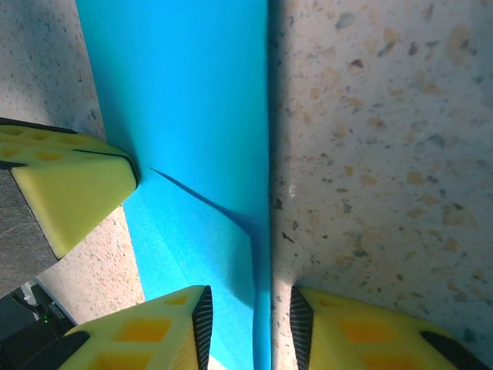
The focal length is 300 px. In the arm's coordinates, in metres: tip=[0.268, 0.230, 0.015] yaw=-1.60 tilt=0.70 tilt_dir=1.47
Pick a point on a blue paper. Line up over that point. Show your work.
Blue paper: pixel (180, 65)
Where the gripper would land: (266, 286)
Offset right in the image: about -0.032 m
Offset up in the image: about 0.067 m
Image right, in the arm's axes = (cos(yaw), sin(yaw)) = (cos(-1.60), sin(-1.60)) = (-0.029, -1.000)
Image up, in the arm's axes = (-sin(yaw), cos(yaw)) = (1.000, -0.029)
Move = offset right * image right + offset up * image up = -0.032 * (-0.029, -1.000) + 0.067 * (1.000, -0.029) = (0.068, 0.030) m
Goal = tip + move = (0.268, 0.230) + (0.068, 0.030) = (0.336, 0.260) m
Length of the move = sqrt(0.068^2 + 0.030^2) = 0.074 m
Lined up before moving (within 0.02 m)? 0.074 >= 0.02, so no
